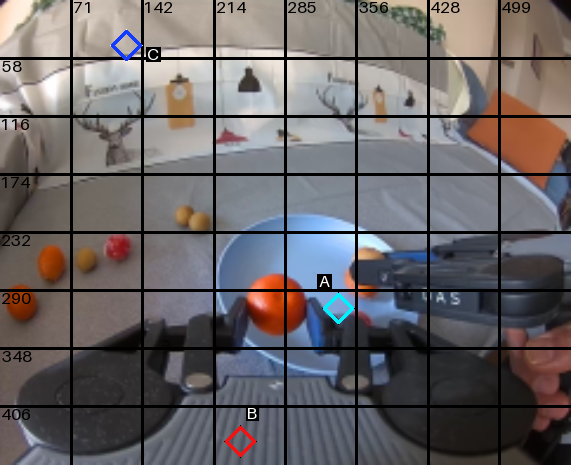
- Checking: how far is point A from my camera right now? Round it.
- 0.25m
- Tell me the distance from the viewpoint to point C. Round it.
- 0.39m
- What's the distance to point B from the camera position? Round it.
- 0.04m
